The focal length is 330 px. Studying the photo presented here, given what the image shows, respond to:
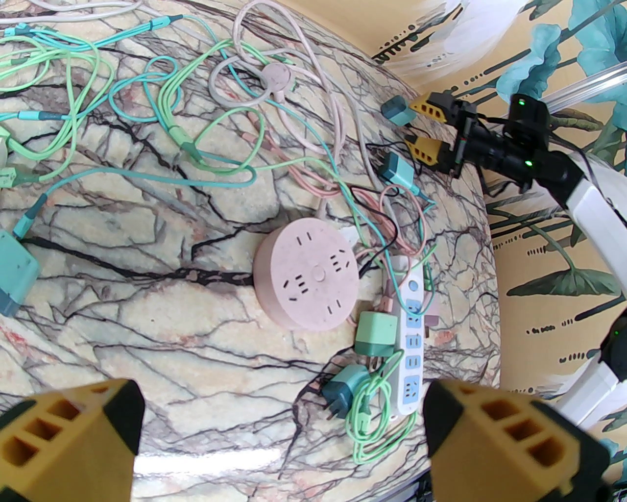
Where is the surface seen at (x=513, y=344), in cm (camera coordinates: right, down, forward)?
(54.4, 24.4, 59.7)

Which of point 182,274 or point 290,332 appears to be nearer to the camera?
point 182,274

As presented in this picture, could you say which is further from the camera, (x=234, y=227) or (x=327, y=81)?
(x=327, y=81)

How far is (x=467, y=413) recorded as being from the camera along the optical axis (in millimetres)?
65

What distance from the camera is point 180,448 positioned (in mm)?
202

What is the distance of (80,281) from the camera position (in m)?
0.195

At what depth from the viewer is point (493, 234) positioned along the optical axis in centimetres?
71.1

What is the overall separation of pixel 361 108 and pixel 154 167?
0.327 metres

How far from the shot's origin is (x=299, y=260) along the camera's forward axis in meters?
0.277

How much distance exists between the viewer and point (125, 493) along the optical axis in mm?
65

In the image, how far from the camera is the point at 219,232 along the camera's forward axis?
0.270 m

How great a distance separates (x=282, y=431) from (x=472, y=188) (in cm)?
65.8

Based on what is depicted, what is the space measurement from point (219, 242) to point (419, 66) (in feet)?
1.917

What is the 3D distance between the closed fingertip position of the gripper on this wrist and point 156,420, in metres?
0.165

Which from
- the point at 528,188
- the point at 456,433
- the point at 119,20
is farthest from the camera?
the point at 528,188

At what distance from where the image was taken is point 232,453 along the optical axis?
22.4 cm

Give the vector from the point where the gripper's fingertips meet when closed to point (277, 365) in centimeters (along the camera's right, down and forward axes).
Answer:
(-0.2, 6.2, 17.9)

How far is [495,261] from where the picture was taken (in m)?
0.693

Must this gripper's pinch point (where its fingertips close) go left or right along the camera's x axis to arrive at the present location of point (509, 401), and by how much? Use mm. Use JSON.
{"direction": "right", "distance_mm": 68}

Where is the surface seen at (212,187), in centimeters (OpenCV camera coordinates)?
(-6.3, -4.7, 27.6)

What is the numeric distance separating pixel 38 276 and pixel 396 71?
2.296 ft

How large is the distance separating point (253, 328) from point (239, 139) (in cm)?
17.6

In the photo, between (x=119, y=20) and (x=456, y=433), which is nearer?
(x=456, y=433)

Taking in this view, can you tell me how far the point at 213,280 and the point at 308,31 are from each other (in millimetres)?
413

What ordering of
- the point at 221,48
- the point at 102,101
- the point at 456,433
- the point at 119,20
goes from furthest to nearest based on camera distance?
the point at 221,48
the point at 119,20
the point at 102,101
the point at 456,433

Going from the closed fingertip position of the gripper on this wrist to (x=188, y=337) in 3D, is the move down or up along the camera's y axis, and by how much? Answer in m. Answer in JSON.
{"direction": "down", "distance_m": 0.026}

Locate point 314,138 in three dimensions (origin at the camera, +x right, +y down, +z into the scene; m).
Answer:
(0.034, -0.121, 0.368)
